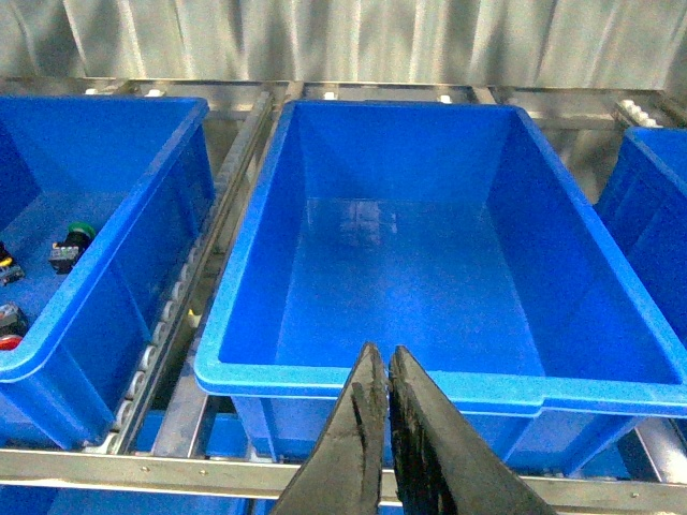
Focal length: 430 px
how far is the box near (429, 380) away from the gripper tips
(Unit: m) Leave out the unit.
0.020

